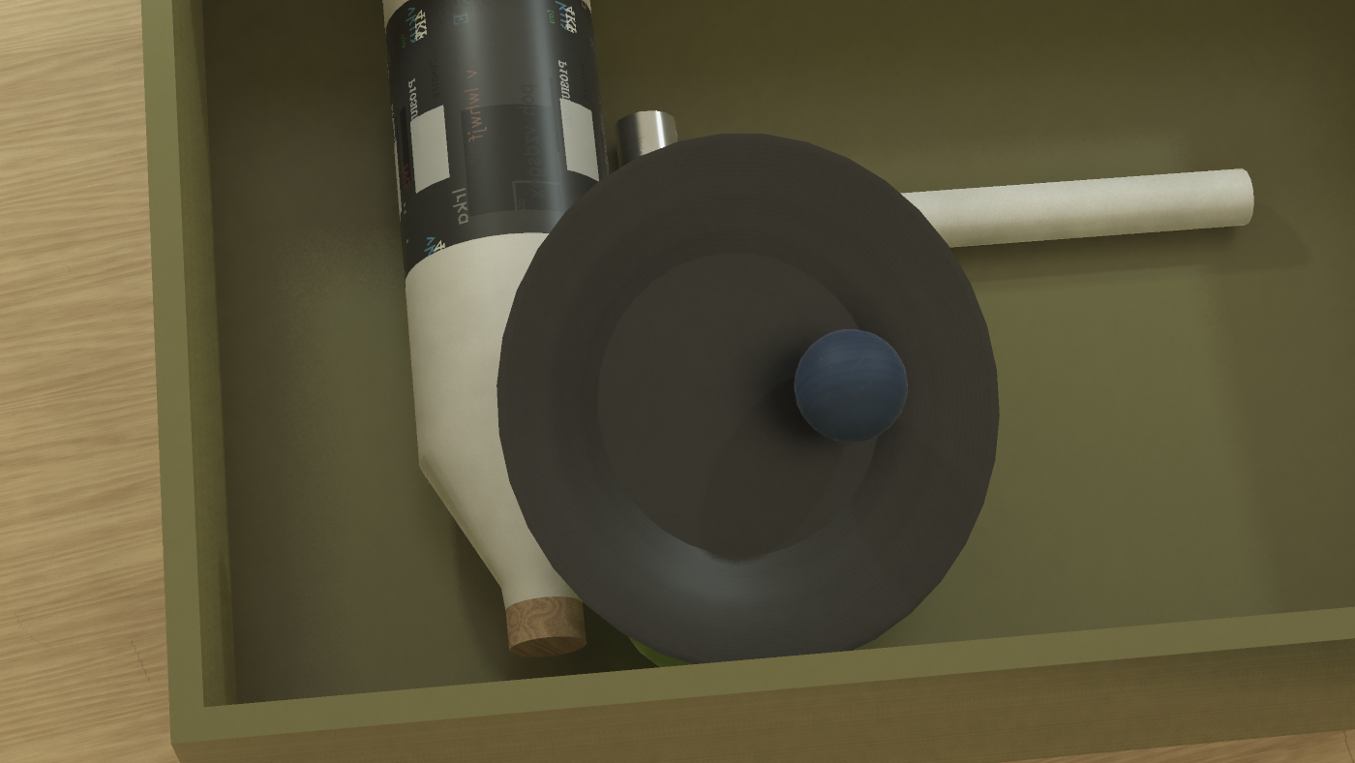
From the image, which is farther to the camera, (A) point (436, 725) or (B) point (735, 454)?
(B) point (735, 454)

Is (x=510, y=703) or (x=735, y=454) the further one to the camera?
(x=735, y=454)

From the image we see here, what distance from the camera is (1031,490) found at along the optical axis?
3.398 feet

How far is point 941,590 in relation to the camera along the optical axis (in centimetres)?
101.6

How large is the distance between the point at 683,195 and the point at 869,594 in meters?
0.17

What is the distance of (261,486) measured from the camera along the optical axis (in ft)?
3.30

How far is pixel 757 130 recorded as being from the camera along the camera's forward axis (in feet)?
3.56

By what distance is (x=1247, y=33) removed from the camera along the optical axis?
1124mm

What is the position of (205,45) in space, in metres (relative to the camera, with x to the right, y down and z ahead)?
(-0.207, -0.148, 1.074)

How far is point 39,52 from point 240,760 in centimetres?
38.3

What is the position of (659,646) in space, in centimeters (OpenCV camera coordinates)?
(-0.7, 9.7, 89.5)

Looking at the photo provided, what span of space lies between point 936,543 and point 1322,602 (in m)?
0.20

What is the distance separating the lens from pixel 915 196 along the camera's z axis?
1054mm

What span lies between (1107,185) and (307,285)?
348mm

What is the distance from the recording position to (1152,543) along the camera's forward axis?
1.03 metres

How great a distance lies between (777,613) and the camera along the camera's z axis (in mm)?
920

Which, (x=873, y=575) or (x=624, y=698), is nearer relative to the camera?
(x=624, y=698)
